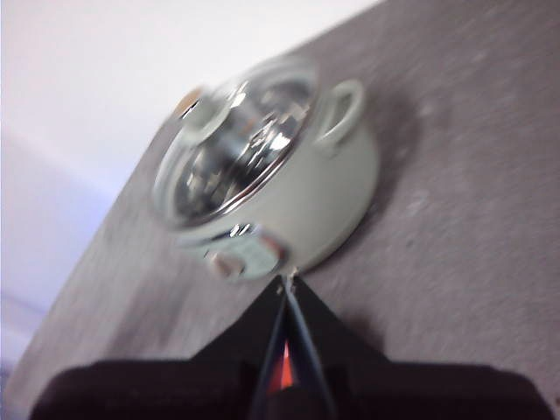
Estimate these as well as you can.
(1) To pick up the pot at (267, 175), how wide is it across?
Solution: 26.3 cm
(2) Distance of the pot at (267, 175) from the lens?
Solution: 33.5 cm
